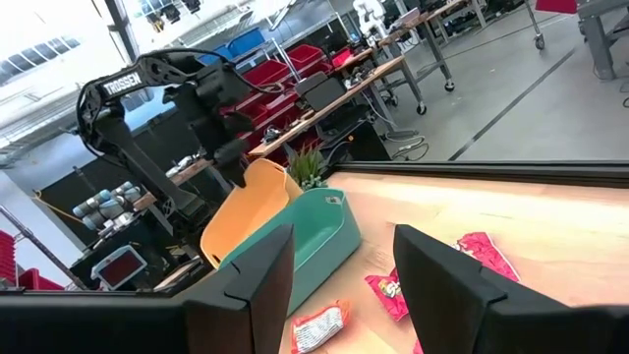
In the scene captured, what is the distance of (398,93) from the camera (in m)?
4.729

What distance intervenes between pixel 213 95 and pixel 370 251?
13.87 inches

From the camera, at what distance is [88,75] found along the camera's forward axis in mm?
3571

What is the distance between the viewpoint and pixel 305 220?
0.593 m

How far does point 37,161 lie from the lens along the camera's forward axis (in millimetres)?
3889

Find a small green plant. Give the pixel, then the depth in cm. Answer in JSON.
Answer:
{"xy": [307, 162], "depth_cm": 69.5}

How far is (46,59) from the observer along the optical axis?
10.710 ft

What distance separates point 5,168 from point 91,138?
455.1 cm

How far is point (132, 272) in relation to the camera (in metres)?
2.561

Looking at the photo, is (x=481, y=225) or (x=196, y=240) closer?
(x=481, y=225)

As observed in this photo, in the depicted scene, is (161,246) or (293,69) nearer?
(161,246)

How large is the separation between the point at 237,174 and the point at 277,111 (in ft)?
9.419

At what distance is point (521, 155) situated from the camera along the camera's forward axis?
77.87 inches

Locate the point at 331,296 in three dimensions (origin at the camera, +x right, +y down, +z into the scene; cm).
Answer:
(2.0, 14.9, 40.4)

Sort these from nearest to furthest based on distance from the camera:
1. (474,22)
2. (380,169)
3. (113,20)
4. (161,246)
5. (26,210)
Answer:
1. (380,169)
2. (161,246)
3. (113,20)
4. (26,210)
5. (474,22)

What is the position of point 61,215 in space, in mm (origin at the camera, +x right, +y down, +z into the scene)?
(-3067, 442, 3788)

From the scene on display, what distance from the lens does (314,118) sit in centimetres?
301.6

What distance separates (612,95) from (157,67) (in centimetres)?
263.7
